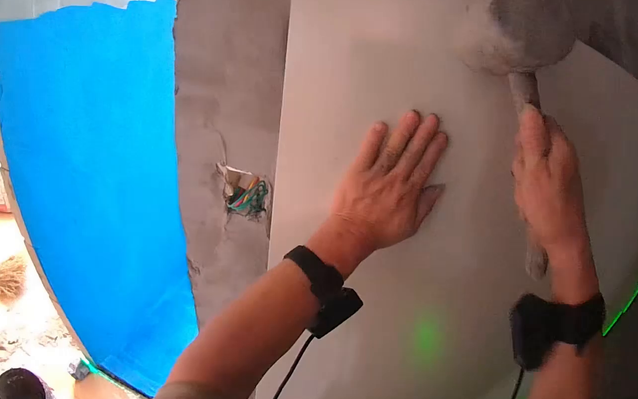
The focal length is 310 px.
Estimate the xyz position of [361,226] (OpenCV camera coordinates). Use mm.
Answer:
(48, 30, 345)

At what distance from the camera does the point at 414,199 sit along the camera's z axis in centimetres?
34.1

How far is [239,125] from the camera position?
38.2 centimetres

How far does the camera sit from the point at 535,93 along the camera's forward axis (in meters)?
0.21

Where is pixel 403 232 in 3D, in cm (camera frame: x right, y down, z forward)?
(9.9, 3.9, 35.2)

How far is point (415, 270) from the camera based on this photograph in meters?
0.42

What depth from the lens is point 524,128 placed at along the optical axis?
0.689ft

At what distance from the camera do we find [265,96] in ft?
1.18

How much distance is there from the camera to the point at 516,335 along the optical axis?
219 millimetres

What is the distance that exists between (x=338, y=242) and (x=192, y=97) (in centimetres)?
26.8

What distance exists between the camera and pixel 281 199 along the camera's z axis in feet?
1.29

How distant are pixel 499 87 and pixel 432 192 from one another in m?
0.15

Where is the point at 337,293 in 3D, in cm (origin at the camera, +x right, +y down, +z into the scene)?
(2.3, 10.4, 32.9)

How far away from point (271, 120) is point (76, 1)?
3.009 feet

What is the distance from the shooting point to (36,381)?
0.70m
